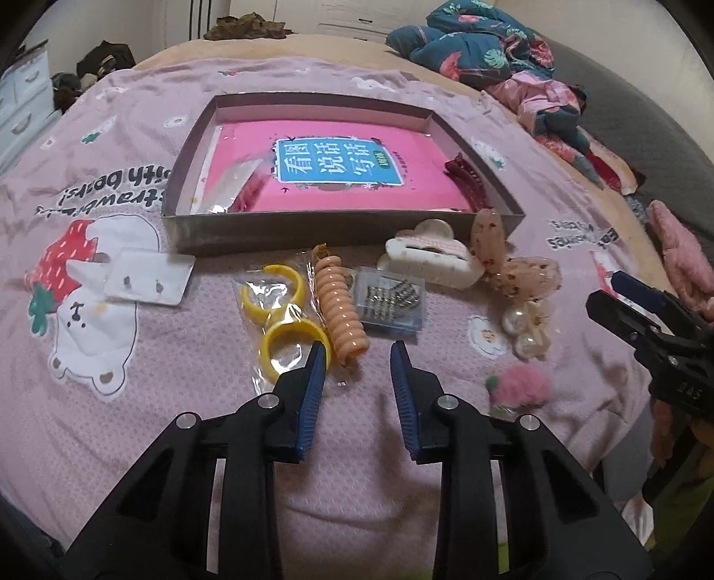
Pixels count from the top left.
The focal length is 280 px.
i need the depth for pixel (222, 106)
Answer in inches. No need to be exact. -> about 10 inches
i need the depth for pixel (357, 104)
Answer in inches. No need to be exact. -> about 12 inches
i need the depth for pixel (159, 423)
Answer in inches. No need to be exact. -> about 4 inches
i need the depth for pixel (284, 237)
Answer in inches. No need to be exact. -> about 7 inches
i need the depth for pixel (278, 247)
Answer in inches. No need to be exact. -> about 7 inches
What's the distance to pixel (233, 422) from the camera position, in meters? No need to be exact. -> about 0.06 meters
